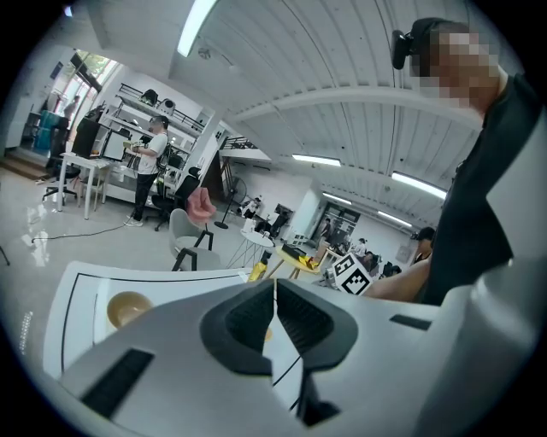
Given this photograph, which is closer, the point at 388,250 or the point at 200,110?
the point at 388,250

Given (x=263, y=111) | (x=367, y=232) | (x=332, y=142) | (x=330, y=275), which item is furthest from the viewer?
(x=367, y=232)

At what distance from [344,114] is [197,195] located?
314.0cm

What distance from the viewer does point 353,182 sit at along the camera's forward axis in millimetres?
3514

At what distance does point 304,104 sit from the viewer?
1.51 metres

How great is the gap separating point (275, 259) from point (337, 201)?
3401 millimetres

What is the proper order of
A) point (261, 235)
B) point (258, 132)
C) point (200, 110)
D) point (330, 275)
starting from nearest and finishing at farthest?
point (330, 275) → point (261, 235) → point (258, 132) → point (200, 110)

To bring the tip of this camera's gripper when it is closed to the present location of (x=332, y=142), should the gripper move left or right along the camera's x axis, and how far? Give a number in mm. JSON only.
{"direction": "right", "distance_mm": 1211}

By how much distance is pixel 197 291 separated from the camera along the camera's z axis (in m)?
0.38

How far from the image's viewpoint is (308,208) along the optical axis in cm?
480.6

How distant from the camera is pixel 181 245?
0.81m

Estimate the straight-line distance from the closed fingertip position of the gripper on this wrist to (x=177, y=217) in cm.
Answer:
116.4

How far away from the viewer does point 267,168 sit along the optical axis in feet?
17.89

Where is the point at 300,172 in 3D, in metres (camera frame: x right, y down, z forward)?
(0.978, -1.623, 4.631)

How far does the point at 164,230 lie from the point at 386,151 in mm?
4115

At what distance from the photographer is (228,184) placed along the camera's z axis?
584.1 centimetres

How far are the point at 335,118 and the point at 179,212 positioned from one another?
8.254 feet

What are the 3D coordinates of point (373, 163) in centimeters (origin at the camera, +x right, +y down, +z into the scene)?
(209.6, -111.1, 220.6)

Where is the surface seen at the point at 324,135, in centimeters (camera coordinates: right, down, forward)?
(100.9, -163.4, 225.5)

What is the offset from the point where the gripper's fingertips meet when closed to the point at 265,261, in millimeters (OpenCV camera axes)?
(-44, 134, 402)

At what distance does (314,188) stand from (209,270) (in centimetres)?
470.6

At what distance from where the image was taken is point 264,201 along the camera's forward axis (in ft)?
17.12

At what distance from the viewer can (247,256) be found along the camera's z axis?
8.236 ft

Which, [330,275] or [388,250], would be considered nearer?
[330,275]

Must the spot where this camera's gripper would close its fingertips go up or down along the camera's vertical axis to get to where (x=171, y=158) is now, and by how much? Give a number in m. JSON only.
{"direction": "up", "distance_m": 1.207}

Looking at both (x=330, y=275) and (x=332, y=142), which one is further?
(x=332, y=142)

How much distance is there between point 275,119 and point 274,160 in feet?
6.24
